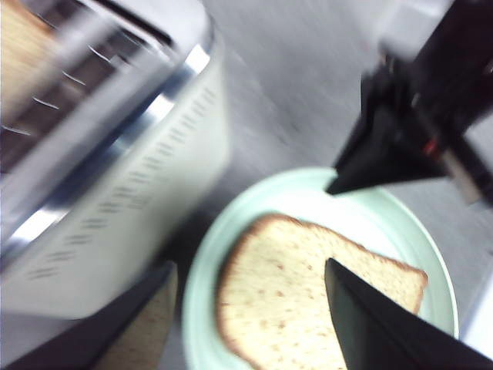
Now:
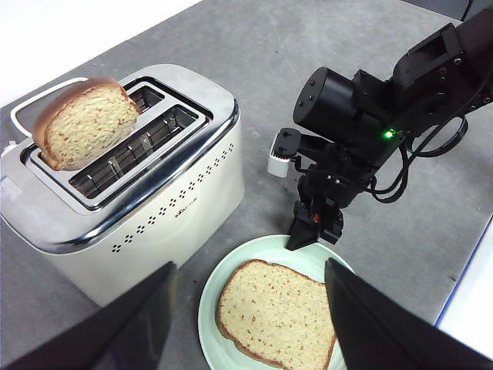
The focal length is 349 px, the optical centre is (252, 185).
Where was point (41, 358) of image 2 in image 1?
on the gripper
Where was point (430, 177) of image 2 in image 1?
hidden
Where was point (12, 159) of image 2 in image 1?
out of view
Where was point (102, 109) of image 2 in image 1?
out of view
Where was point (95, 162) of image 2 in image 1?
out of view
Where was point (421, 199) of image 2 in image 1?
hidden
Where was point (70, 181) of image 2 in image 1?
out of view
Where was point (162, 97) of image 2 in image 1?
[91, 13]
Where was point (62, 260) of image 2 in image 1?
out of view
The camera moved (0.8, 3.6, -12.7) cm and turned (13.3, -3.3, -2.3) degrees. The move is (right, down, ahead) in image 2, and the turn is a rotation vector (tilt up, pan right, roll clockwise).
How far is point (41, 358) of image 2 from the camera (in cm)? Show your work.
Match in image 1: it moves with the camera, so can't triangulate
Estimated depth ≈ 6.9 cm
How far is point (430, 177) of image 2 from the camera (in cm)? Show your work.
Match in image 1: hidden, so can't triangulate
Estimated depth ≈ 55.6 cm
